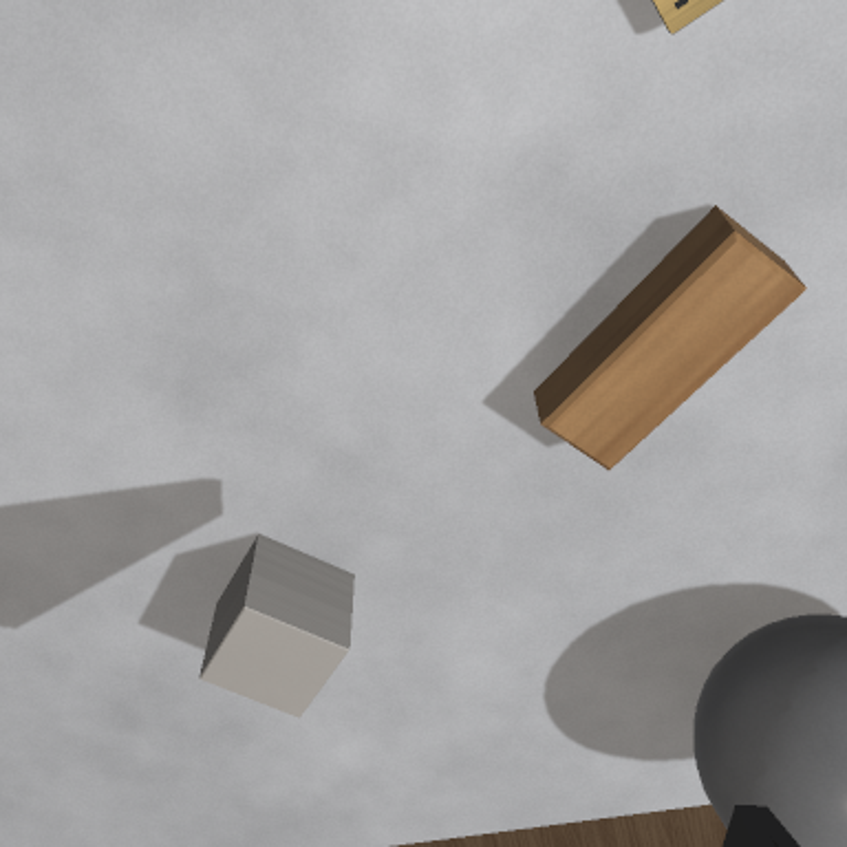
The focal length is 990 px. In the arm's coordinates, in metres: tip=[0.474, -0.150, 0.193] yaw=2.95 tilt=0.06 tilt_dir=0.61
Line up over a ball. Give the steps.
Ball: at (806, 728)
Spot straight below the gripper: (366, 385)
Gap right in the picture ≈ 0.103 m
Gap up in the picture ≈ -0.056 m
Picture right, in the arm's axes = (cos(yaw), sin(yaw)) = (cos(2.95), sin(2.95)) = (-0.982, 0.190)
Picture up, in the arm's axes = (-sin(yaw), cos(yaw)) = (-0.190, -0.982)
Move = gap right * picture right + gap up * picture up = 0.103 * (-0.982, 0.190) + (-0.056) * (-0.190, -0.982) = (-0.091, 0.075) m
Goal = tip + move = (0.474, -0.150) + (-0.091, 0.075) = (0.383, -0.075) m
Length of the move = sqrt((-0.091)^2 + 0.075^2) = 0.118 m
Lined up to begin with (within 0.02 m)? 0.118 >= 0.02, so no
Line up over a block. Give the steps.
Block: at (667, 338)
Spot straight below the gripper: (366, 385)
Gap right in the picture ≈ 0.063 m
Gap up in the picture ≈ 0.024 m
Picture right, in the arm's axes = (cos(yaw), sin(yaw)) = (cos(2.95), sin(2.95)) = (-0.982, 0.190)
Picture up, in the arm's axes = (-sin(yaw), cos(yaw)) = (-0.190, -0.982)
Move = gap right * picture right + gap up * picture up = 0.063 * (-0.982, 0.190) + 0.024 * (-0.190, -0.982) = (-0.066, -0.012) m
Goal = tip + move = (0.474, -0.150) + (-0.066, -0.012) = (0.408, -0.162) m
Length of the move = sqrt((-0.066)^2 + (-0.012)^2) = 0.067 m
Lined up to begin with (within 0.02 m)? 0.067 >= 0.02, so no
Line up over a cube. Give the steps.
Cube: at (281, 627)
Spot straight below the gripper: (366, 385)
Gap right in the picture ≈ -0.018 m
Gap up in the picture ≈ -0.052 m
Picture right, in the arm's axes = (cos(yaw), sin(yaw)) = (cos(2.95), sin(2.95)) = (-0.982, 0.190)
Picture up, in the arm's axes = (-sin(yaw), cos(yaw)) = (-0.190, -0.982)
Move = gap right * picture right + gap up * picture up = -0.018 * (-0.982, 0.190) + (-0.052) * (-0.190, -0.982) = (0.028, 0.048) m
Goal = tip + move = (0.474, -0.150) + (0.028, 0.048) = (0.502, -0.102) m
Length of the move = sqrt(0.028^2 + 0.048^2) = 0.056 m
Lined up to begin with (within 0.02 m)? 0.056 >= 0.02, so no
